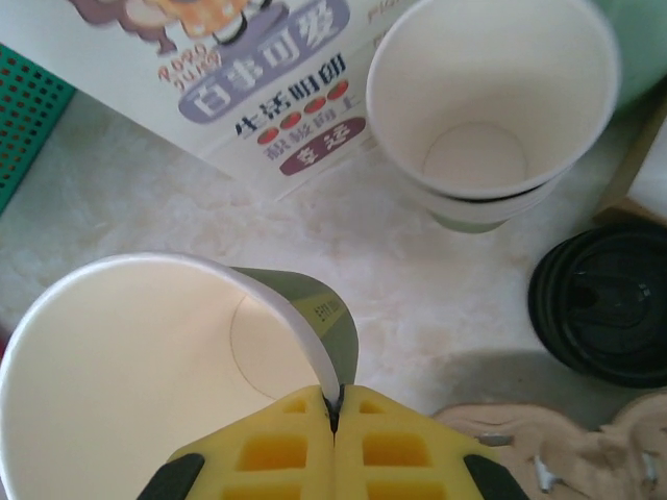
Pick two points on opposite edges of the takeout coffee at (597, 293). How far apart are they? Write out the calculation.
Real span ≈ 8.1 cm
Edge pixels: (597, 228), (597, 376)
Span in the image = 376 − 228 = 148 px
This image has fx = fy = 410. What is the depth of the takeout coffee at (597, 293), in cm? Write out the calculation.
Distance from the camera = focal length × real span ÷ span in the image = 410 × 8.1 ÷ 148 = 22.4 cm
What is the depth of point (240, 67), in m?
0.19
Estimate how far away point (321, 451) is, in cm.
6.4
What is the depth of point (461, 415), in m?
0.24
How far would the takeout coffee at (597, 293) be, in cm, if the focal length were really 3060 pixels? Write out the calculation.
Distance from the camera = focal length × real span ÷ span in the image = 3060 × 8.1 ÷ 148 = 167.5 cm
